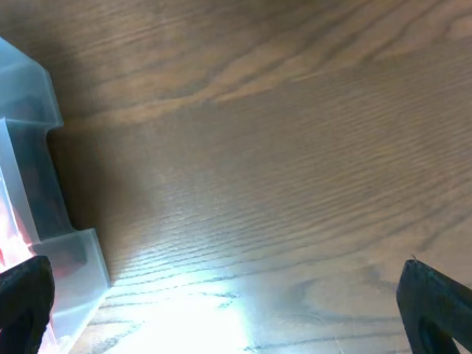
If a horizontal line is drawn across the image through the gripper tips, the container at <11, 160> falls above it.
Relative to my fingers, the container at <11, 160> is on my left.
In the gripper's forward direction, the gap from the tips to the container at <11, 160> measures 12.3 cm.
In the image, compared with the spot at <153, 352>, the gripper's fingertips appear higher.
